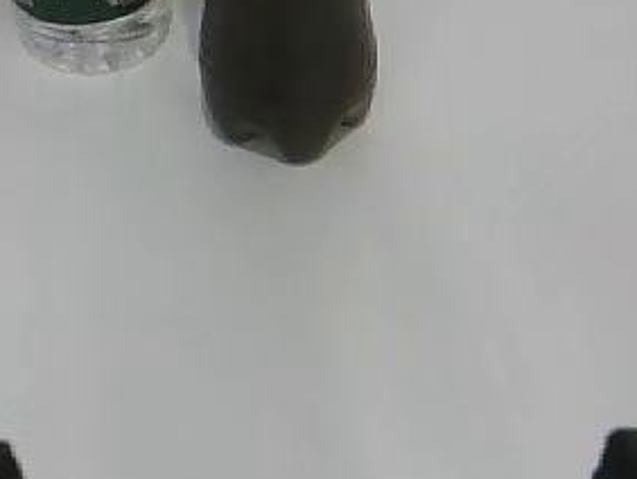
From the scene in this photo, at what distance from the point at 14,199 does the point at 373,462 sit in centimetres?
15.1

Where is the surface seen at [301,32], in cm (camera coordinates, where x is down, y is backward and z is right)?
(-6.2, -33.6, -0.5)

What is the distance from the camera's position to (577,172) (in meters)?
0.37

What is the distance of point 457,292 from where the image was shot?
0.34 m

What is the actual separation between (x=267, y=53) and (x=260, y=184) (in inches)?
1.87

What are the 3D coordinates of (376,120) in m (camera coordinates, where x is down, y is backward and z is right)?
(-0.041, -0.387, 0.020)

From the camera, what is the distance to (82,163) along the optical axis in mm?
377

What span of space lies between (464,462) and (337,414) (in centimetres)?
3.8

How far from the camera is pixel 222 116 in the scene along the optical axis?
1.222 ft

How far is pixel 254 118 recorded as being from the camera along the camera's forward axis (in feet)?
1.20

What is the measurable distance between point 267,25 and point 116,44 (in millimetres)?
83

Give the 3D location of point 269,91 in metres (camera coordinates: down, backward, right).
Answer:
(-0.047, -0.353, -0.015)

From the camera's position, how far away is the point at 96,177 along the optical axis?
14.70 inches

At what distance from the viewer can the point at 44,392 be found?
32.2cm

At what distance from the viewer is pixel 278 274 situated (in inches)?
13.67

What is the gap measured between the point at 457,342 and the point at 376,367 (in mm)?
26

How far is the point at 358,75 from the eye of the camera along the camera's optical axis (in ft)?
1.18

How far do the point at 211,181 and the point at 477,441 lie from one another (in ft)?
0.42
